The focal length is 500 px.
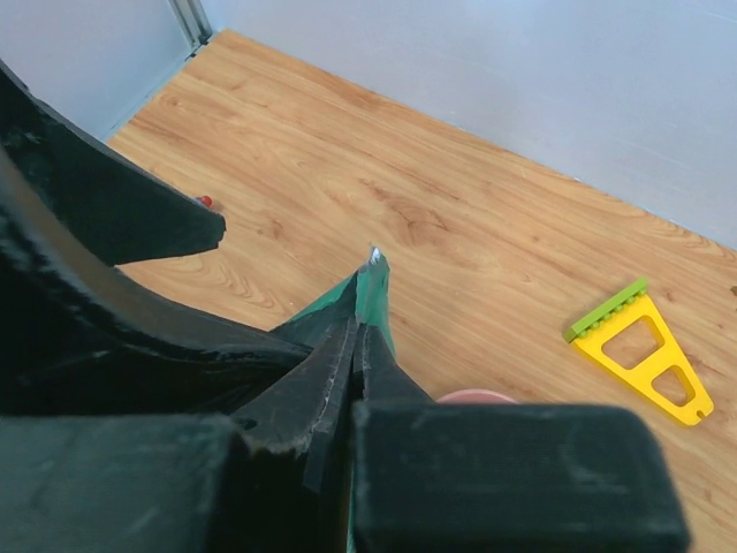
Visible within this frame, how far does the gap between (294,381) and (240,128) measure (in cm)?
62.6

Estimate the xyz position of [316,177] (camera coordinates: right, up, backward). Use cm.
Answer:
(-6.5, 12.3, -61.8)

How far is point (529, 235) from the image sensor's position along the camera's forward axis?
561 millimetres

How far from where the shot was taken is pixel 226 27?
749mm

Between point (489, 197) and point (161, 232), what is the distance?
461 millimetres

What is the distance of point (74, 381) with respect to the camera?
7.6cm

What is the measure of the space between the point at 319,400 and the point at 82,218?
0.421 ft

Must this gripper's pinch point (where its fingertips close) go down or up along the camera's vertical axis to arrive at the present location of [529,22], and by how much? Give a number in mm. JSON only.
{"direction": "up", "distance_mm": 257}

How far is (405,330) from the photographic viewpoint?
20.70 inches

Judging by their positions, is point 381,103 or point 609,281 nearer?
point 609,281

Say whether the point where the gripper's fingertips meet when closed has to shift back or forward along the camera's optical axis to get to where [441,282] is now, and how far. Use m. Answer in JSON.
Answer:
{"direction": "forward", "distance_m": 0.395}

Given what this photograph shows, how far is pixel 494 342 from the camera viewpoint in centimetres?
51.2

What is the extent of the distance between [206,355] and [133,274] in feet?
1.771

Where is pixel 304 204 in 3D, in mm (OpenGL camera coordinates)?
(-77, 88, -602)

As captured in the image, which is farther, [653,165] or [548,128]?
[548,128]

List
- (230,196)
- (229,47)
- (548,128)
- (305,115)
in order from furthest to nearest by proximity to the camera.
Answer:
(229,47), (305,115), (230,196), (548,128)

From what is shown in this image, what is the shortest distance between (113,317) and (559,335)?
50.0 cm

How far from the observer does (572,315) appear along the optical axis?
51.8 centimetres

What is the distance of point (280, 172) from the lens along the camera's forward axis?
2.056 feet

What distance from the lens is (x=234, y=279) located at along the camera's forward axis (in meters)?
0.567

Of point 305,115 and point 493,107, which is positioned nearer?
point 493,107

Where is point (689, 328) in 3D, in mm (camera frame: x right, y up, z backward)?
(332, -54, -501)

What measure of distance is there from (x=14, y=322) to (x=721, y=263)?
63.5 centimetres

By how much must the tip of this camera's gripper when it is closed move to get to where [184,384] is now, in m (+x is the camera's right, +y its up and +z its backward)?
(-0.033, -0.004, 0.051)

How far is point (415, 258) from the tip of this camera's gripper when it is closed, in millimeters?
416

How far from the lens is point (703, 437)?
457 mm

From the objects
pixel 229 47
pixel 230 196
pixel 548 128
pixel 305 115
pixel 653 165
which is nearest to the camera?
pixel 653 165
